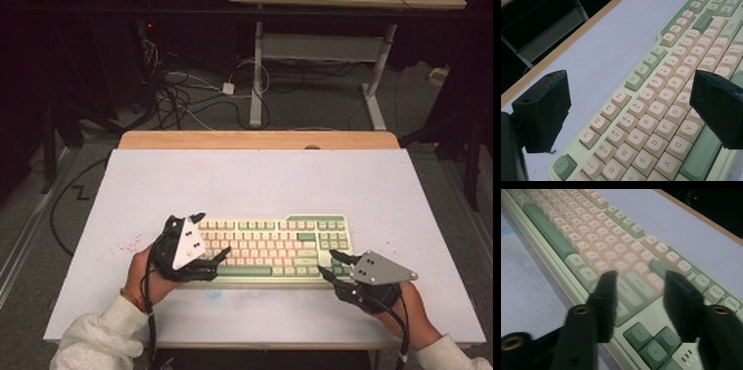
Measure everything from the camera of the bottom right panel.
What's the depth of the faint blue stain at pixel (503, 225) in this frame in cm? About 23.0 cm.
In this picture, how far from the camera is the keyboard at pixel (592, 237) in cm? About 20.6 cm.
Compute the depth of the surface at (731, 196) in camera coordinates. (in cm) About 143.6 cm.
In this image, is the surface at (511, 274) over 10 cm away from the camera? Answer yes or no. Yes.
Distance from camera: which is greater, the surface at (659, 271) or the surface at (723, 233)? The surface at (723, 233).
How far is the surface at (674, 276) from me, looking through this camera in cm? About 9.1 cm.
Camera distance of the surface at (708, 312) in cm? About 6.8 cm.
